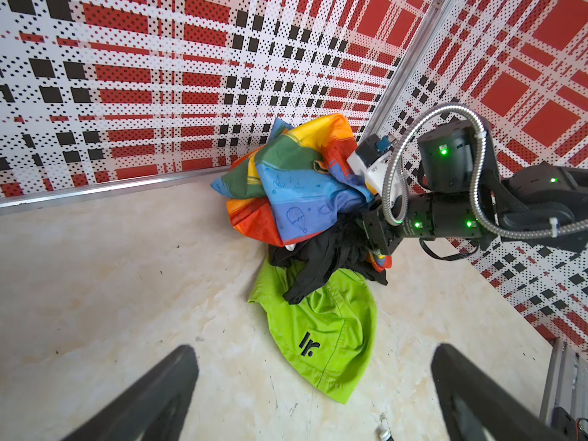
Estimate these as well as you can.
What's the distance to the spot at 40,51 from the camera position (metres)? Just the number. 0.327
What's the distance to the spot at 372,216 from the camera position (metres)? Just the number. 0.321
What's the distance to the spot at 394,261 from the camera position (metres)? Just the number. 0.555
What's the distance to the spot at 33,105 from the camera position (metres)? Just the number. 0.362
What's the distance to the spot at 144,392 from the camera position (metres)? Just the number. 0.076
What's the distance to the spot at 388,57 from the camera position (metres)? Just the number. 0.650
